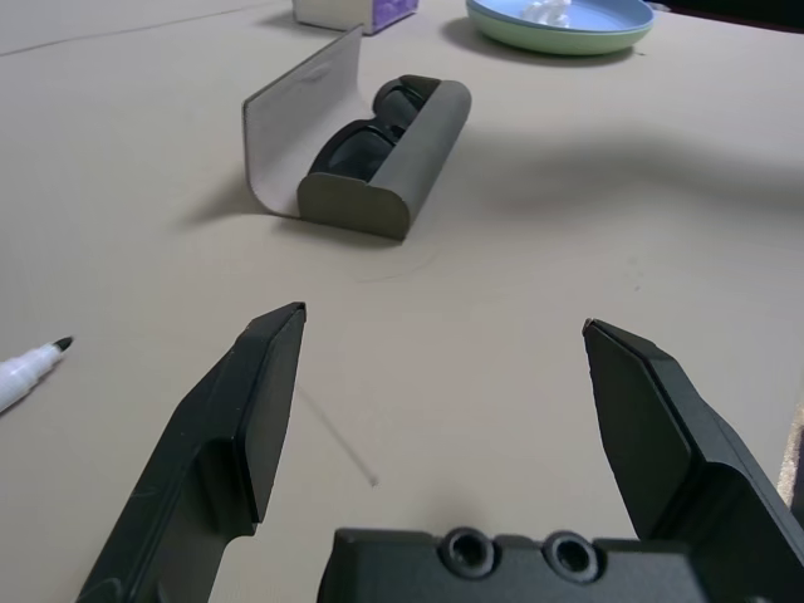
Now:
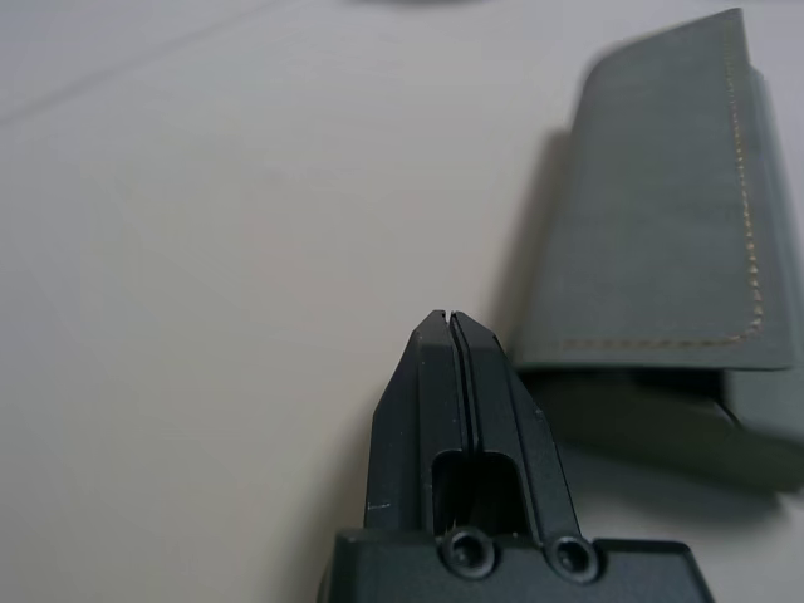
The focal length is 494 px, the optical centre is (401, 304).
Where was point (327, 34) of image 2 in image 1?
[247, 44]
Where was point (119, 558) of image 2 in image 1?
[89, 266]
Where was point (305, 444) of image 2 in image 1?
[197, 229]
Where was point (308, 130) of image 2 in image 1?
[223, 97]
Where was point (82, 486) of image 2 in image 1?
[65, 241]
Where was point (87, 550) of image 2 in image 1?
[70, 263]
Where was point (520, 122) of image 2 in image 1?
[355, 108]
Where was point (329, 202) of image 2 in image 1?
[230, 134]
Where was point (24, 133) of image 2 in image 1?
[3, 70]
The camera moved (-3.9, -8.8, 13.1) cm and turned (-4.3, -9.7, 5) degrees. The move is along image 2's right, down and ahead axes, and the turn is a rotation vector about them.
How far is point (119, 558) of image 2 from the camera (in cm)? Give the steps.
Same point in image 1: (89, 266)
Lens distortion: small
With the camera's turn undone = (89, 266) rotated by (4.3, 9.7, -5) degrees = (191, 255)
Disparity in y = 255 − 558 = -303 px
Pixels from centre = 255 − 304 = -49 px
Depth = (focal length × move down − pixels from centre × move ahead) ÷ disparity = (494 × (-8.8) − (-49) × 13.1) ÷ (-303) = (-4347.2 − (-641.9)) ÷ (-303) = -3705.3 ÷ (-303) = 12.2 cm
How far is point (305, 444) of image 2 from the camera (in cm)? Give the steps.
Same point in image 1: (197, 229)
Lens distortion: small
With the camera's turn undone = (197, 229) rotated by (4.3, 9.7, -5) degrees = (280, 210)
Disparity in y = 210 − 444 = -234 px
Pixels from centre = 210 − 304 = -94 px
Depth = (focal length × move down − pixels from centre × move ahead) ÷ disparity = (494 × (-8.8) − (-94) × 13.1) ÷ (-234) = (-4347.2 − (-1231.4)) ÷ (-234) = -3115.8 ÷ (-234) = 13.3 cm
